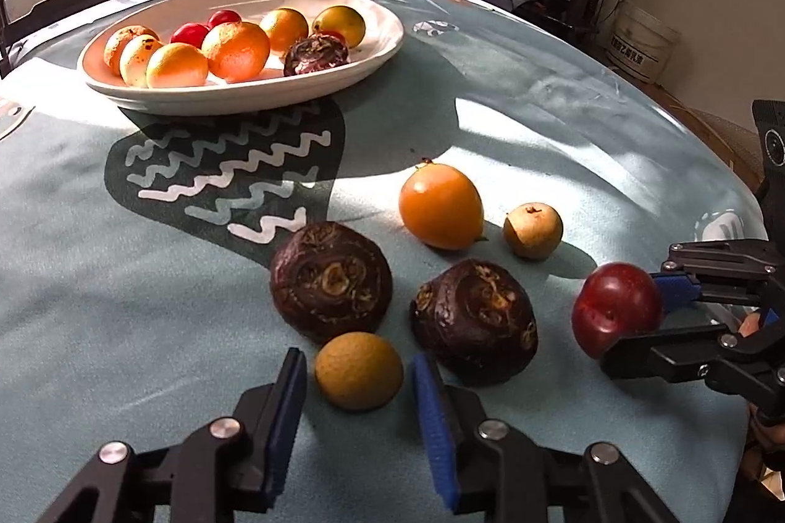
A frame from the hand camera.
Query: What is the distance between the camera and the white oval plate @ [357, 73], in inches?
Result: 8in
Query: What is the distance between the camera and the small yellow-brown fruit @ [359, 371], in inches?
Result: 4in
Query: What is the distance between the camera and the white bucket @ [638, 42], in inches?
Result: 34in
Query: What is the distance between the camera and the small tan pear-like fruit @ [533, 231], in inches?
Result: 6in
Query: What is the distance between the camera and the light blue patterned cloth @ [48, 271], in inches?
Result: 5in
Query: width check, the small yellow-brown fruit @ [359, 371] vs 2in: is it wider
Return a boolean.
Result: false
